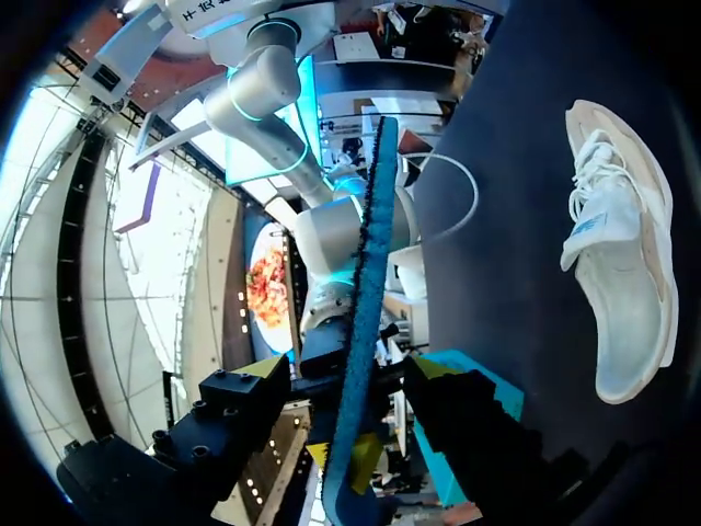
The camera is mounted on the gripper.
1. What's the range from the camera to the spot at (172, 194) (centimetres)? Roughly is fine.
372
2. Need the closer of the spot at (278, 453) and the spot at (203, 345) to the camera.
spot at (203, 345)
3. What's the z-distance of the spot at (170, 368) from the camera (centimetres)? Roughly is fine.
380
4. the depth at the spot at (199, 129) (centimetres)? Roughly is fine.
150
